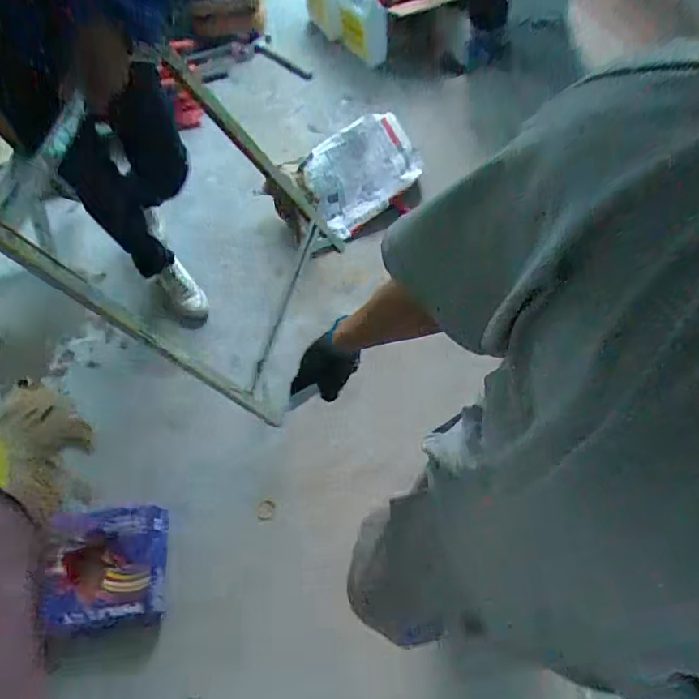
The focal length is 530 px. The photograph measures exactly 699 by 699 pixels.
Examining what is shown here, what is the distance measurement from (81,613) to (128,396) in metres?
0.568

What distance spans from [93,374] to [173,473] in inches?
14.17

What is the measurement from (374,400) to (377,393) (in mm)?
31

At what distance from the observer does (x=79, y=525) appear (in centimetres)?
125.8

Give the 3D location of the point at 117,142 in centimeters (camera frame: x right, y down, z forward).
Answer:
(-51.8, -46.3, 117.8)

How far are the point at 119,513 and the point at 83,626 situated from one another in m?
0.243

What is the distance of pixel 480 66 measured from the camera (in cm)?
158.8

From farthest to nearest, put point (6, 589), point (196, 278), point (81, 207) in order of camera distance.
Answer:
point (196, 278) > point (81, 207) > point (6, 589)

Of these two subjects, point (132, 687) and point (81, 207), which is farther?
point (81, 207)

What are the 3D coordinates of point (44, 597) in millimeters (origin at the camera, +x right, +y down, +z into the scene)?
(-693, 563, 1197)

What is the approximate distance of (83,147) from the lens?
1.199 meters

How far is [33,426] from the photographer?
147.3 cm

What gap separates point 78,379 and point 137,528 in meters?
0.471

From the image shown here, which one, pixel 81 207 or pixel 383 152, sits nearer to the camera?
pixel 81 207

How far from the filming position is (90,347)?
1.499 m

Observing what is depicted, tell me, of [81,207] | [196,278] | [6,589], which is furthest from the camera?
[196,278]

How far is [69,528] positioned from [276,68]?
62.77 inches

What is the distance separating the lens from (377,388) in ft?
4.166

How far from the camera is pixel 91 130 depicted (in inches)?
45.20

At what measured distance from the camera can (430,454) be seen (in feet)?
2.047

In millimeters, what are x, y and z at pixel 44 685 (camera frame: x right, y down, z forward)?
(-637, 701, 1099)

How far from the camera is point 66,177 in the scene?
4.332ft

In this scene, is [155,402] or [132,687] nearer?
[132,687]
